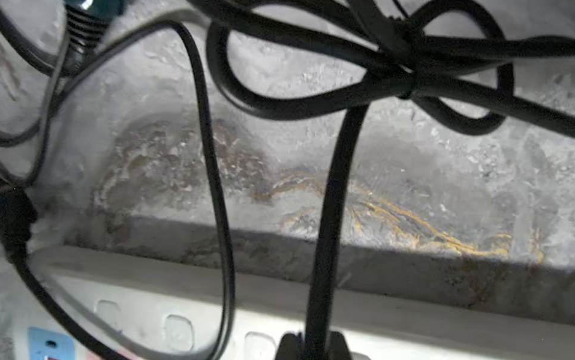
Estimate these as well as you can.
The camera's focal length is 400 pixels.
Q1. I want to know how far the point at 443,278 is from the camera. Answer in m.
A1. 0.176 meters or so.

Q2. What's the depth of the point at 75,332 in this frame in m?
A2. Roughly 0.211 meters.

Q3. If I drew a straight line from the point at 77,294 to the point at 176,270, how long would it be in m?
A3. Somewhere around 0.051 meters.

